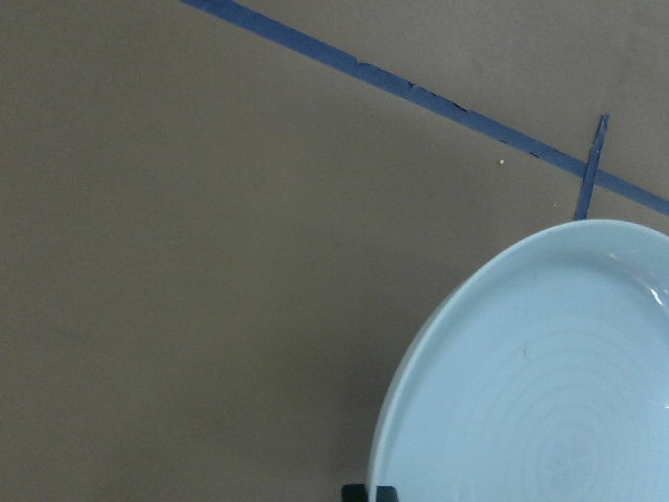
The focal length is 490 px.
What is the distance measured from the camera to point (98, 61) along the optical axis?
20.9cm

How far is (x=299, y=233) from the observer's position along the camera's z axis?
9.44 inches

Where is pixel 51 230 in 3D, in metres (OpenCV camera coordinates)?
(-0.117, -0.012, 0.203)

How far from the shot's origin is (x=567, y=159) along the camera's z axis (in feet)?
0.991

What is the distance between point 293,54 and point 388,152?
0.067 meters

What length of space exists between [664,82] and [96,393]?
1.283 ft

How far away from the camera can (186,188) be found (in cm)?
22.1

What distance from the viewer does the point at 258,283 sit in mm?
233

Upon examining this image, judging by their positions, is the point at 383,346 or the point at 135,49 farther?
the point at 383,346

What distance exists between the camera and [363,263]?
0.252 m

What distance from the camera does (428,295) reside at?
0.267 meters

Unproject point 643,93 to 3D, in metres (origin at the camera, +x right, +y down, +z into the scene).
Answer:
(0.205, -0.111, 0.326)

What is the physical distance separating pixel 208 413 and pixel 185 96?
14.4cm

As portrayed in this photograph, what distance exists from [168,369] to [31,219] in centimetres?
8.4

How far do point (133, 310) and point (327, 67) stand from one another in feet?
0.483

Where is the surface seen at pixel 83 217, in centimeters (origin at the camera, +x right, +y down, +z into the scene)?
(-10.6, -1.8, 20.7)

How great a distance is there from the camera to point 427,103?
264 mm

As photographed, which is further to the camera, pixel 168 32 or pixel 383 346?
pixel 383 346

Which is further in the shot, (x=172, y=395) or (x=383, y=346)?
(x=383, y=346)

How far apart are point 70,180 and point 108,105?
0.118 ft

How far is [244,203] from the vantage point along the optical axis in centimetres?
23.0
